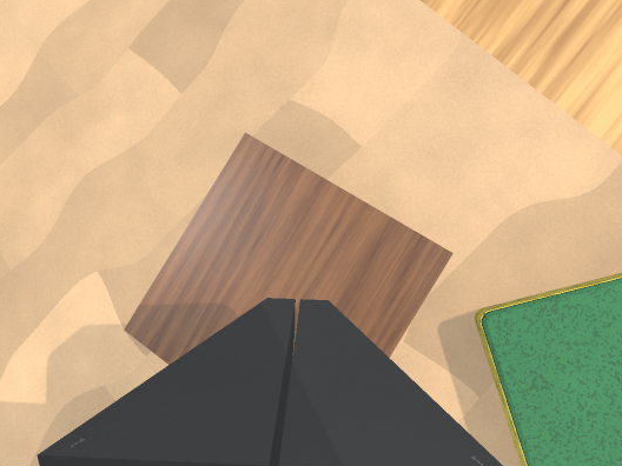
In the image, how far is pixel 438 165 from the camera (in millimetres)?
175

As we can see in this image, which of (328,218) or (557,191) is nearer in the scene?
(328,218)

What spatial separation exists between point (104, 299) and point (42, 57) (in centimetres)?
11.1

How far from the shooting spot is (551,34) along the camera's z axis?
0.563 ft

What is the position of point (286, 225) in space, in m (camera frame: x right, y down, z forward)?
(-0.006, -0.002, 0.123)

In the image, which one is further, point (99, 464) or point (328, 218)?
point (328, 218)

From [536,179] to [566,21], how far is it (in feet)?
0.185

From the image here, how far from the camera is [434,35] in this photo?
0.180m

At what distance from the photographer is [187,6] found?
0.204 m

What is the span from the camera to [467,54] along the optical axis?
0.580ft

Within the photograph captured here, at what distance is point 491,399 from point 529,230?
0.184 feet

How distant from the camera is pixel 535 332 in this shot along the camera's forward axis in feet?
0.445

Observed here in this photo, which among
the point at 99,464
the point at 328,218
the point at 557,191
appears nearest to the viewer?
the point at 99,464

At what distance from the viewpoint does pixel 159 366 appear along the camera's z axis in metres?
0.189

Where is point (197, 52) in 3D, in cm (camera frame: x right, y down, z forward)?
(-4.6, -7.3, 20.1)

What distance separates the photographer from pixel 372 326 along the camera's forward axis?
116 mm
